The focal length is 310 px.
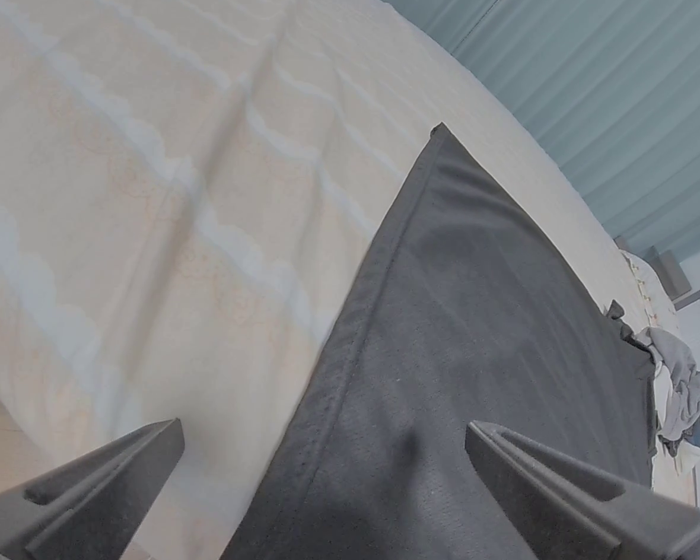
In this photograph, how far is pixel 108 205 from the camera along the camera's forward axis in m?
0.099

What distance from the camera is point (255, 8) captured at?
0.883 ft

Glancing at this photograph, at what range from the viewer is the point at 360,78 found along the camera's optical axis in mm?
301

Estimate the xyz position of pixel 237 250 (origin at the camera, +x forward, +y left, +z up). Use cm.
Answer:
(12.4, 4.7, 1.3)

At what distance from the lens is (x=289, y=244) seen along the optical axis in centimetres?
14.1

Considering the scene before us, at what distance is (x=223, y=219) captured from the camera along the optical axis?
0.126 m

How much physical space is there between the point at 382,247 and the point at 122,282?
5.17 inches

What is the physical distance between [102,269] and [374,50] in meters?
0.484

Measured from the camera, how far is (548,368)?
8.94 inches

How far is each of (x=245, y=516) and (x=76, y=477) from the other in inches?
2.23

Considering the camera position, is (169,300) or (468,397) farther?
(468,397)

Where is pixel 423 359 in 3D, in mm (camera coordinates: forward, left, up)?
(151, -37, -40)

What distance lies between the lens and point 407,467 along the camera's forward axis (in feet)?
0.386

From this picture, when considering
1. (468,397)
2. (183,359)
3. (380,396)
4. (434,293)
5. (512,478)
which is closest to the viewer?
(512,478)

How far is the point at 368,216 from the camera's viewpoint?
0.618 feet

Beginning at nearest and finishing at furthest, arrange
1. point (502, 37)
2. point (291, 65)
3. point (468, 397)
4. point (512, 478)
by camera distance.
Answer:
point (512, 478), point (468, 397), point (291, 65), point (502, 37)

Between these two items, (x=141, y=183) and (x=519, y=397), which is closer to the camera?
(x=141, y=183)

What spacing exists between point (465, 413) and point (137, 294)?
0.526 ft

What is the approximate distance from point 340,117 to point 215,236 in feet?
0.524

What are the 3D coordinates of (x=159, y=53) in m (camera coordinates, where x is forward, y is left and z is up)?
(0.151, 0.122, 0.151)

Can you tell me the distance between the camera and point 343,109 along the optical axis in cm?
23.7

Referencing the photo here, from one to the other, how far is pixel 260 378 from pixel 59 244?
90mm
